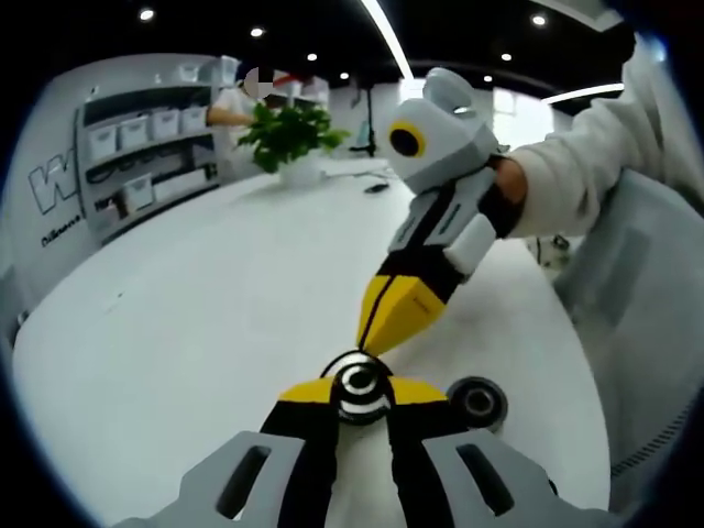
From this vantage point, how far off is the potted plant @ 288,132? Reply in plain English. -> The depth is 593 mm.
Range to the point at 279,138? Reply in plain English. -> 596 mm, roughly.
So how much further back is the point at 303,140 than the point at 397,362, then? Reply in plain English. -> 461 mm farther.
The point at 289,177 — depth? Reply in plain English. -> Maybe 712 mm.
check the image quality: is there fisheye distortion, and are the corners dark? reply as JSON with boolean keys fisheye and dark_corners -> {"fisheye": true, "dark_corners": true}
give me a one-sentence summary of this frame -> Two grippers with yellow tips, one of them hand-held, meet at a shiny ringed part on a white table, with a plant, shelves and a person in the background.
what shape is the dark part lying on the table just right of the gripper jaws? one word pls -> Round
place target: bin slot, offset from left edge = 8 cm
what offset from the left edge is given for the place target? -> 8 cm
